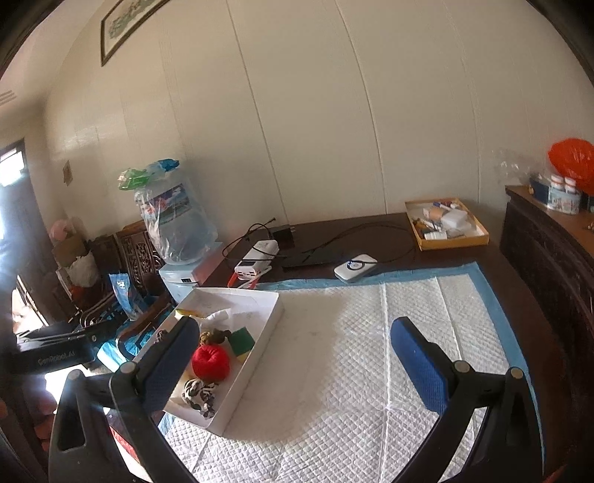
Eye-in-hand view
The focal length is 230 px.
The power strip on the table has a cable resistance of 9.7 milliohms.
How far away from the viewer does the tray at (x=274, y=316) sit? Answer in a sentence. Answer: In camera coordinates, the tray at (x=274, y=316) has a depth of 418 mm.
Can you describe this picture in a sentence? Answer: A gripper with two blue-padded jaws is held over a dark table partly covered by a white quilted sheet, with a white box of small items on the left and a wall of pale panels behind.
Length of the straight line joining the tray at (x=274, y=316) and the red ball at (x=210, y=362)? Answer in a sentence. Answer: The distance from the tray at (x=274, y=316) to the red ball at (x=210, y=362) is 151 mm.
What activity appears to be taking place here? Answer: Handling small items on a table
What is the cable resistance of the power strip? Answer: The power strip's cable resistance is 9.7 milliohms.
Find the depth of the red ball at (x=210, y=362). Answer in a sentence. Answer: Along the camera's viewing axis, the red ball at (x=210, y=362) is 314 mm out.
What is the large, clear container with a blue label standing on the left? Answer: A large plastic water bottle
